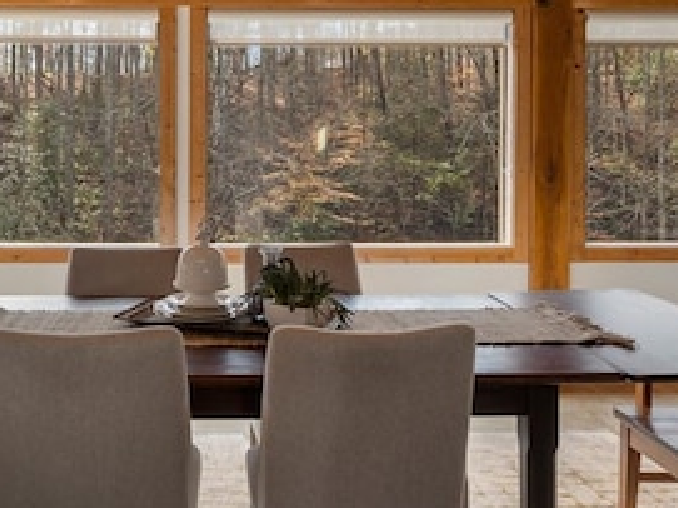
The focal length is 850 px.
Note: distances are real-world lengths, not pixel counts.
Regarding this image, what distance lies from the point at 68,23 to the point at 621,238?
3.37 meters

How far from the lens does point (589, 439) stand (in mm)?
4028

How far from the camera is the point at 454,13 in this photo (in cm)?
476

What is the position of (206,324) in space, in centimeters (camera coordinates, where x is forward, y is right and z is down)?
(238, -37, 19)

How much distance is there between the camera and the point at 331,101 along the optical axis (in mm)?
4833

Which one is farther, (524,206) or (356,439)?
(524,206)

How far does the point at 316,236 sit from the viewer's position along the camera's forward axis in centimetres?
492

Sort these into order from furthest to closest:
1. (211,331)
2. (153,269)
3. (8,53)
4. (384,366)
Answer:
1. (8,53)
2. (153,269)
3. (211,331)
4. (384,366)

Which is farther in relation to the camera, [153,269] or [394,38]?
[394,38]

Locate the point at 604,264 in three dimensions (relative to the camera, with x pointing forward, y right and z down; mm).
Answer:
(5008, 1451, 33)

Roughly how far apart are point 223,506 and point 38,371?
1.60 m

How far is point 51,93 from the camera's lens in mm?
4639

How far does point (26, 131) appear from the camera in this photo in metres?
4.66

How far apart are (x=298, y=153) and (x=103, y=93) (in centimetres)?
117

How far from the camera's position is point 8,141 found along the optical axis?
15.2 ft

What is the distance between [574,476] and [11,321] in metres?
2.28

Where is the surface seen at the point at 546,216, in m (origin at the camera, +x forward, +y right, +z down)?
(4.84, 1.11, -0.22)

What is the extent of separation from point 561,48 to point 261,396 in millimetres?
3411

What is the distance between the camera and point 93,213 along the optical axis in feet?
15.6

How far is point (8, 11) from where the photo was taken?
4.45 metres

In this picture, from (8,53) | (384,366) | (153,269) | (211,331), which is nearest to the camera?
(384,366)

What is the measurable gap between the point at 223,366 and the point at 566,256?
3.23 metres

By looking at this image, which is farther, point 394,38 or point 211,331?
point 394,38
